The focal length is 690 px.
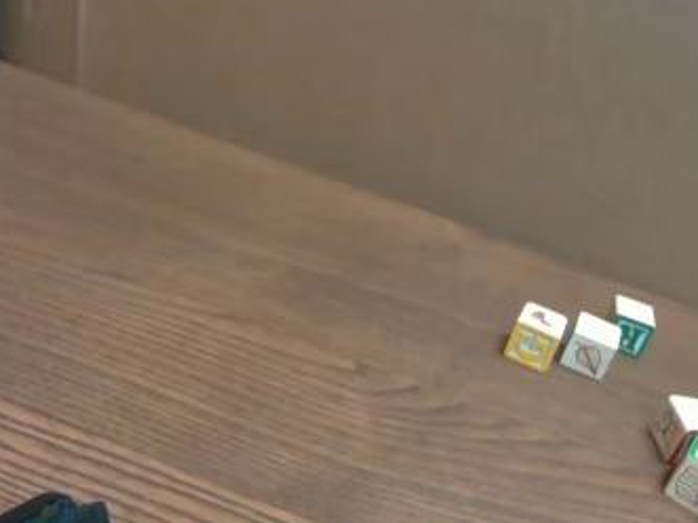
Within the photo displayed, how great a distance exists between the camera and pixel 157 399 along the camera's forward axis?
0.348 meters

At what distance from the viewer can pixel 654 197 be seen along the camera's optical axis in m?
0.572

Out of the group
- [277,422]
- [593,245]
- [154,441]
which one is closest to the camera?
[154,441]

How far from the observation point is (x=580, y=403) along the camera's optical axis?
1.378 feet

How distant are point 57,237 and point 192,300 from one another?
0.102 metres

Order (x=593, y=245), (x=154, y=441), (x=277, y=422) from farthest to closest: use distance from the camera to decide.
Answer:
(x=593, y=245) > (x=277, y=422) > (x=154, y=441)

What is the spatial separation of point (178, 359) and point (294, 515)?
0.117m

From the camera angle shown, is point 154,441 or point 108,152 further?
point 108,152

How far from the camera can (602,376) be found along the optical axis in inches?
17.65

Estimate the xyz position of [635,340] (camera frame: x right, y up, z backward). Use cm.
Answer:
(21.0, -5.8, -48.0)

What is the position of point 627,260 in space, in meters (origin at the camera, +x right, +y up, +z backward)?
(0.253, 0.001, -0.601)

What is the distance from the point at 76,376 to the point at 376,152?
14.79 inches

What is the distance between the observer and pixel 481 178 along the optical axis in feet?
2.043

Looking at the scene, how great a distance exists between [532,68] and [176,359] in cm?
38.1

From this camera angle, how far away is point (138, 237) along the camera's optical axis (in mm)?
478

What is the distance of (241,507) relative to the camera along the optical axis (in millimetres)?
300

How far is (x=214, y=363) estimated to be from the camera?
382 mm

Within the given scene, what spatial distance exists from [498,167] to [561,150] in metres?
0.058

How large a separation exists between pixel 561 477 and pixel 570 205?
0.309 metres

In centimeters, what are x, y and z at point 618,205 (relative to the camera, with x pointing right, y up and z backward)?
(23.9, 5.0, -58.6)

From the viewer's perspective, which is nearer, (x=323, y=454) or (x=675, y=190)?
(x=323, y=454)

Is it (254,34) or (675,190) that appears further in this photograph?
(254,34)

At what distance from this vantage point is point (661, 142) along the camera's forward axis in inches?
21.80
